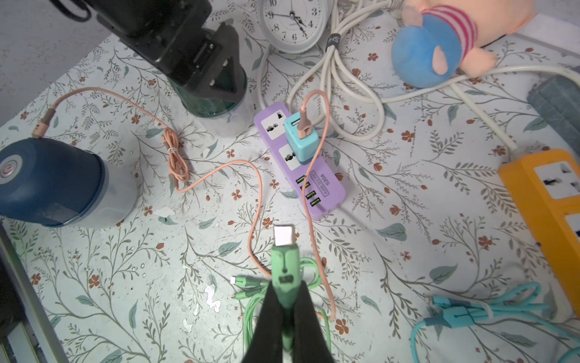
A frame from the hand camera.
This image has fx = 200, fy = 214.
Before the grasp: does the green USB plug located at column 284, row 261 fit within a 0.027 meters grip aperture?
yes
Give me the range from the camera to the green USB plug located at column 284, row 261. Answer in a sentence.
The distance from the camera to the green USB plug located at column 284, row 261 is 3.0 inches.
